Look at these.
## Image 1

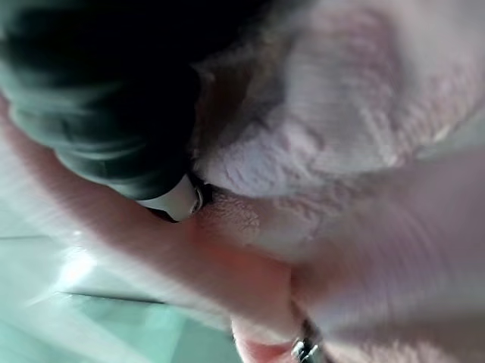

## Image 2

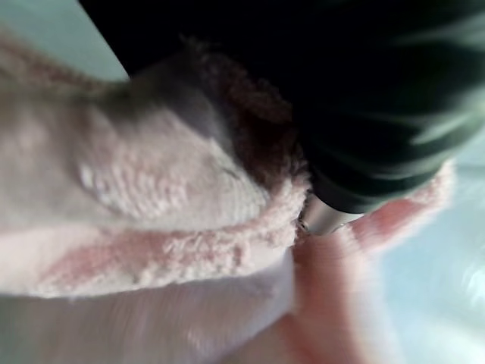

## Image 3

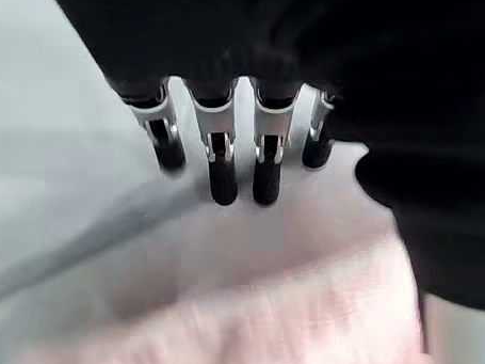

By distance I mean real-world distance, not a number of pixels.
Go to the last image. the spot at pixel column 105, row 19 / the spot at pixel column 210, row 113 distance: 0.056 m
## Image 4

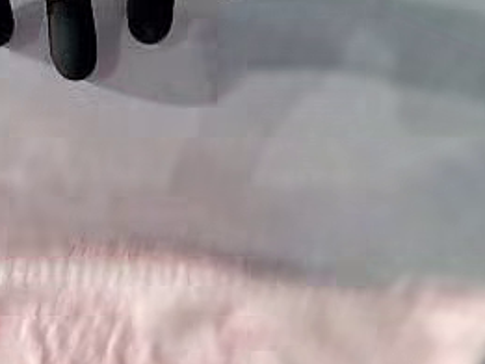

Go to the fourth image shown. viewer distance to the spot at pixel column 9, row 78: 0.175 m
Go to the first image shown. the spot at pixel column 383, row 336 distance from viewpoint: 0.137 m
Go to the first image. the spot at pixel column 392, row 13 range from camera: 0.070 m
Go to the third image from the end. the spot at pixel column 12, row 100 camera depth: 0.085 m
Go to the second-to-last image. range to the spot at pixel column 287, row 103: 0.122 m
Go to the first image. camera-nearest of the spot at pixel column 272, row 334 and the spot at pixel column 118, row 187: the spot at pixel column 118, row 187
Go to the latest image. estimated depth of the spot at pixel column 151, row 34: 0.179 m
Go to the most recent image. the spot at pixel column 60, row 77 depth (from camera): 0.182 m
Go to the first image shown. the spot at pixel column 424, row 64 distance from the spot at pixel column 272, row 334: 0.144 m
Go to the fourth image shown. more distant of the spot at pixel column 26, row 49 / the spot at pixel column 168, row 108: the spot at pixel column 168, row 108
